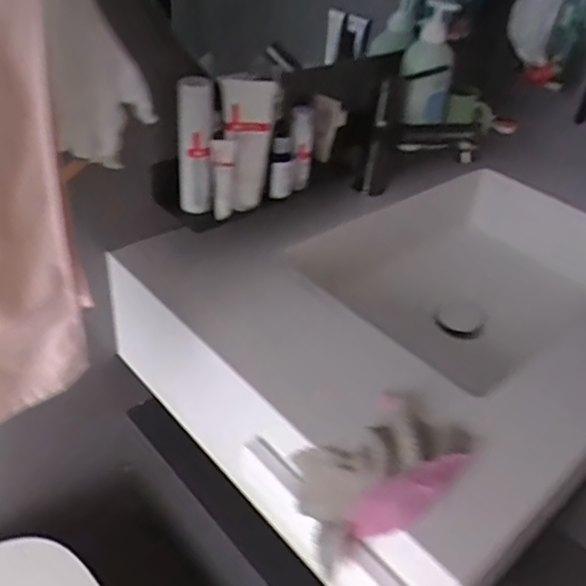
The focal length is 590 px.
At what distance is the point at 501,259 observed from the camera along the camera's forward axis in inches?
40.97

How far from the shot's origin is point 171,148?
0.715 m

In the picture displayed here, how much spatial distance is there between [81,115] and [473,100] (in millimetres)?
706

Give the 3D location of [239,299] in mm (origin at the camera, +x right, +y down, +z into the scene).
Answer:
(-70, 8, 776)

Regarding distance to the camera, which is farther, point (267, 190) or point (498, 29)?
point (498, 29)

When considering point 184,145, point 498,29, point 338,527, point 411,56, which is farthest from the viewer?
point 498,29

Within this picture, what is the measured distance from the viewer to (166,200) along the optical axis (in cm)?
74.7

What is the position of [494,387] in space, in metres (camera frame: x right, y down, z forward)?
(0.365, 0.171, 1.074)

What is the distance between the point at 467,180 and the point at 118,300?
25.00 inches

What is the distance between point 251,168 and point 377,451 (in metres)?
0.375

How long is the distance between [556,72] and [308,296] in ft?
1.853

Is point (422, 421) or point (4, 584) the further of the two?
point (4, 584)

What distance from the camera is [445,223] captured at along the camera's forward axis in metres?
1.097

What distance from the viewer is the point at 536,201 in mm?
957

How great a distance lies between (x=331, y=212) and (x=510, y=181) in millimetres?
311

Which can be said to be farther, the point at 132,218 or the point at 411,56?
the point at 411,56

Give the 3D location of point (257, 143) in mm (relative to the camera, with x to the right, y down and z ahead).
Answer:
(-42, -178, 702)

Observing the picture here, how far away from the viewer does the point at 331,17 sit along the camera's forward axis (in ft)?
4.580

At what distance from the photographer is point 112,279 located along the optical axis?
76.1 cm

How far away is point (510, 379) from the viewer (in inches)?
42.32

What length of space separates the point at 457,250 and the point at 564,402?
0.417 m

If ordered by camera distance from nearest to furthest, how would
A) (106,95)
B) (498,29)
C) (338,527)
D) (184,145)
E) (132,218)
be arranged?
(106,95) → (338,527) → (184,145) → (132,218) → (498,29)

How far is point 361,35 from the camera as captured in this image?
1.334 m
